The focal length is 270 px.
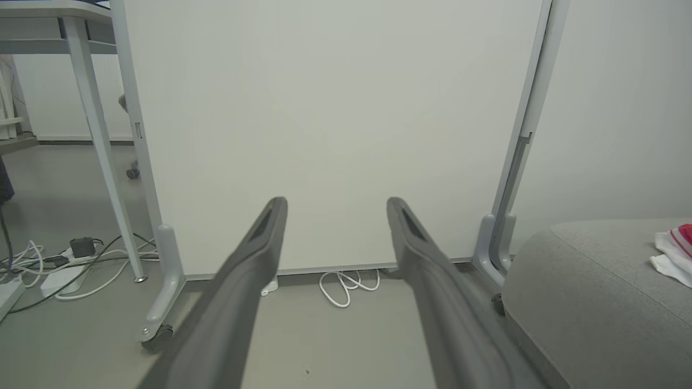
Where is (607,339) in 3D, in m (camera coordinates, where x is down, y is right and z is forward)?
(0.244, 0.417, 0.398)

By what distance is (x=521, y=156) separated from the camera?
2.570ft

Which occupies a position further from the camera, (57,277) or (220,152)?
(57,277)

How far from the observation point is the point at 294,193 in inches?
28.14

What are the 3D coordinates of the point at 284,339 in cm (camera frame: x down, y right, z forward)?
(38.9, -15.9, 66.5)

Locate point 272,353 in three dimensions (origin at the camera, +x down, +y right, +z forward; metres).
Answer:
(0.403, -0.178, 0.628)

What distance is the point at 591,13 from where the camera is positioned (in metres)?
0.652

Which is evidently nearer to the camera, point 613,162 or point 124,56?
point 124,56

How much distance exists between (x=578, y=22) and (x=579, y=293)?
681 millimetres

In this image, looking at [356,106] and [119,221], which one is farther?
[119,221]

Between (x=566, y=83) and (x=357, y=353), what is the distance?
916 millimetres

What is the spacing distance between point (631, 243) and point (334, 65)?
699 mm

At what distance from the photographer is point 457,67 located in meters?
0.660

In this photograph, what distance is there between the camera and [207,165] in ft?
2.151

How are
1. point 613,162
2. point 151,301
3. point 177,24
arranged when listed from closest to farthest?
point 177,24 < point 151,301 < point 613,162

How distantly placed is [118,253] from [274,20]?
99.1 cm

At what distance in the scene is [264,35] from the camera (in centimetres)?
57.3

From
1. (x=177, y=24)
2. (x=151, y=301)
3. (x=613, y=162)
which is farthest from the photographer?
(x=613, y=162)

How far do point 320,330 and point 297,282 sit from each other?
0.203m

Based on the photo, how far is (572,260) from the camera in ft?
1.604

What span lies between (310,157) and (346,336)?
47.5 centimetres

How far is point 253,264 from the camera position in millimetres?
77

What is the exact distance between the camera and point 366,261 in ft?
2.736
